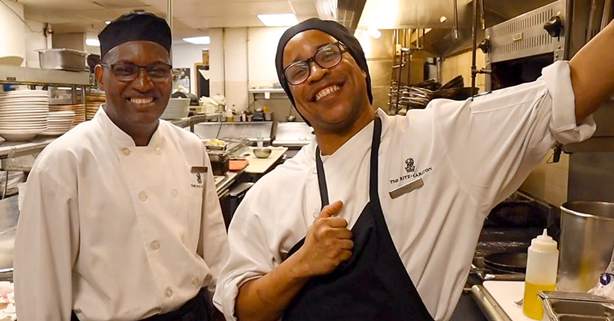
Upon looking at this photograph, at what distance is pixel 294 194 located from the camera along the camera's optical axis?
1216mm

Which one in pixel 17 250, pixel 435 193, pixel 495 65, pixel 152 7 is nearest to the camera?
pixel 435 193

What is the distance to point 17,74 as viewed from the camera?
2.43m

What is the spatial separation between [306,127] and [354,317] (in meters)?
6.63

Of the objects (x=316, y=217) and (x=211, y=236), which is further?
(x=211, y=236)

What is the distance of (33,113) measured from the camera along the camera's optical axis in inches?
95.6

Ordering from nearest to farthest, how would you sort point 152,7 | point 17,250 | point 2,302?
point 17,250
point 2,302
point 152,7

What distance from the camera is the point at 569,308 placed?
47.1 inches

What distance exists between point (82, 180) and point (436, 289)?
1.10 metres

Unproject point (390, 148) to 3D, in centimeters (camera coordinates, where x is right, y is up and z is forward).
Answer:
(20, 3, 118)

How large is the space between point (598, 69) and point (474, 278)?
3.57ft

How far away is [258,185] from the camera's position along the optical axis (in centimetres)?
129

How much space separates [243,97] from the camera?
8148 mm

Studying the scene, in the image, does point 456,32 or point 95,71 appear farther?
point 456,32

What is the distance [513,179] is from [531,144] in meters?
0.11

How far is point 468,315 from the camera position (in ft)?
5.78

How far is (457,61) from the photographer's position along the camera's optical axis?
170 inches

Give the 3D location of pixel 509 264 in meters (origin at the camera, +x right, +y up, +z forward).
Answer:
(0.80, -0.41, 1.92)

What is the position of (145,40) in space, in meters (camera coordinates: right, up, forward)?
(-0.54, 0.40, 1.63)

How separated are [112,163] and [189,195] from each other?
0.97 ft

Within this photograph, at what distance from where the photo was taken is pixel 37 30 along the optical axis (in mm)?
7191

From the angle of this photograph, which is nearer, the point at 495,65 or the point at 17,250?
the point at 17,250

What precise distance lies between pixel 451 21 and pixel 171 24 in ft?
6.17
